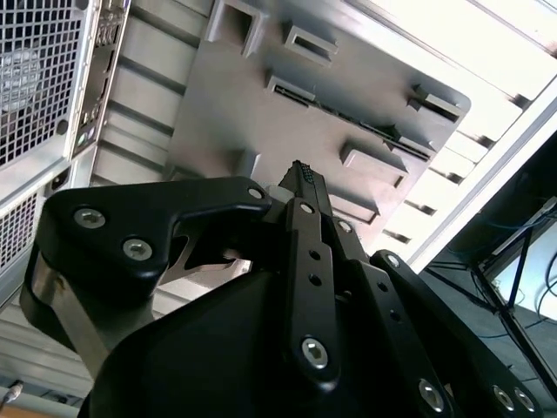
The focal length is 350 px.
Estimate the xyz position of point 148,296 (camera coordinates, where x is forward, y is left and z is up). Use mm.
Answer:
(76, 29, -20)

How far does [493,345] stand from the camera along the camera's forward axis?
170.8 centimetres

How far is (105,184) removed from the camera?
337 mm

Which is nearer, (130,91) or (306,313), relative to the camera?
(306,313)

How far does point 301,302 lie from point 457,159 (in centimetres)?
28.6

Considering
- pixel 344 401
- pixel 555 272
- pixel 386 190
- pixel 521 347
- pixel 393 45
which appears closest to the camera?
pixel 344 401

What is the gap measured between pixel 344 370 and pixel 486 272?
1412 mm

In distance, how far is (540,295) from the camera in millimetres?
1337

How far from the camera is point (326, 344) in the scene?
6.8 centimetres

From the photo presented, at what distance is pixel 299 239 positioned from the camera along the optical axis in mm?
99

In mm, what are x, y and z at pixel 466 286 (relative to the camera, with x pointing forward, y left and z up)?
(1371, -756, -323)

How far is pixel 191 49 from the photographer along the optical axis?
0.269m

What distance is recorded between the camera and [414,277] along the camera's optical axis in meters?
0.115

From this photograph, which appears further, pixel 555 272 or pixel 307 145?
pixel 555 272

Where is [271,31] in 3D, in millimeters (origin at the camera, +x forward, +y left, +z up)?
(255, 4, 130)

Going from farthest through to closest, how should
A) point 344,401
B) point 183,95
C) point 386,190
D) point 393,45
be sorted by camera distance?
point 386,190 → point 183,95 → point 393,45 → point 344,401

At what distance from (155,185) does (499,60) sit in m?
0.284

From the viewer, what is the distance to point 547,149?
1.084 meters

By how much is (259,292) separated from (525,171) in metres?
1.359

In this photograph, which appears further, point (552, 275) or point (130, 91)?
point (552, 275)

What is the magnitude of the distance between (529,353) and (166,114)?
47.23 inches

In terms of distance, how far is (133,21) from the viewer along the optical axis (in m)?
0.261

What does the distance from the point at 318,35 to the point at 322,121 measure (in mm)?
66
